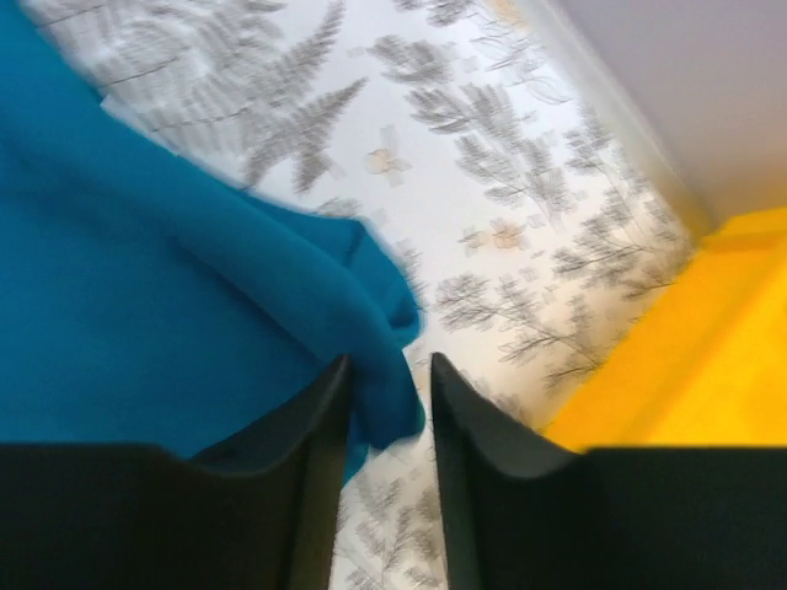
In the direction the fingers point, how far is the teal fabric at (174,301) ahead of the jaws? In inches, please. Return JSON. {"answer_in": 0.6}
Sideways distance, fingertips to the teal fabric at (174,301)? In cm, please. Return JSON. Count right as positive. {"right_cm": -6.8}
